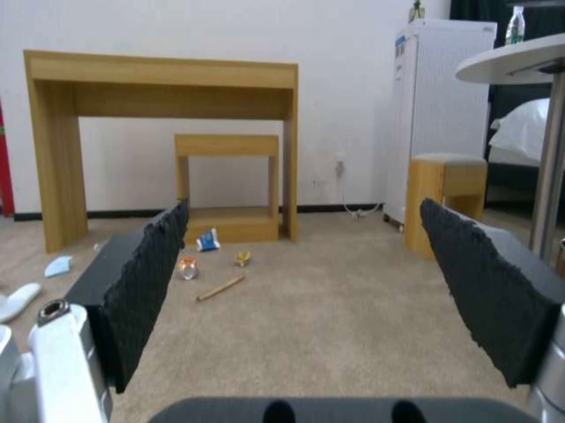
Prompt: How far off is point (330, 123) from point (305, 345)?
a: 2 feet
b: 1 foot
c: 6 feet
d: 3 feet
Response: c: 6 feet

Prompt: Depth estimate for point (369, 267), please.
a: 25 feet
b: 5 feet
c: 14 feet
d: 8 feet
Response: b: 5 feet

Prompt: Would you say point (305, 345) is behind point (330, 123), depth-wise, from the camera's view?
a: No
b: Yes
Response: a: No

